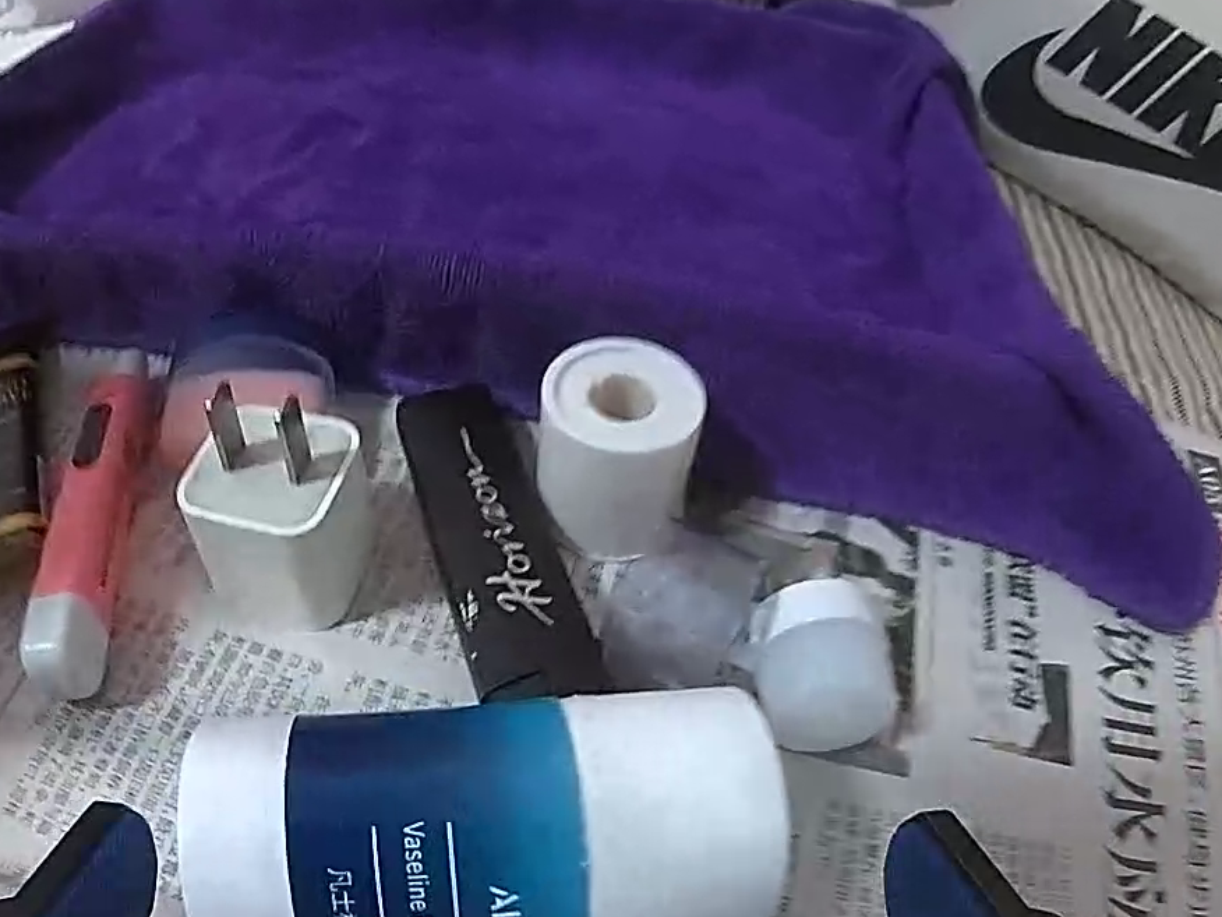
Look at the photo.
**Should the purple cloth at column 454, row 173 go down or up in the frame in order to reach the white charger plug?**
Down.

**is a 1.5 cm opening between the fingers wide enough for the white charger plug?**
No.

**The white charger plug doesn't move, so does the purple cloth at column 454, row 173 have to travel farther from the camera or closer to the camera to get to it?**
Closer.

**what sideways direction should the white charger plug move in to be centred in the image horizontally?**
Right.

